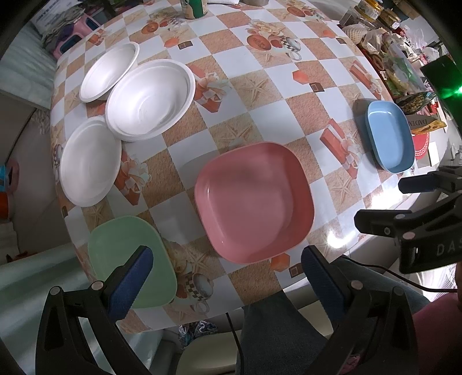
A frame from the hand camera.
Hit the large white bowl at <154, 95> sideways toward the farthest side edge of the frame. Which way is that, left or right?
right
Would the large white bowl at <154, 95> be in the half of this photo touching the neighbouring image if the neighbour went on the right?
no
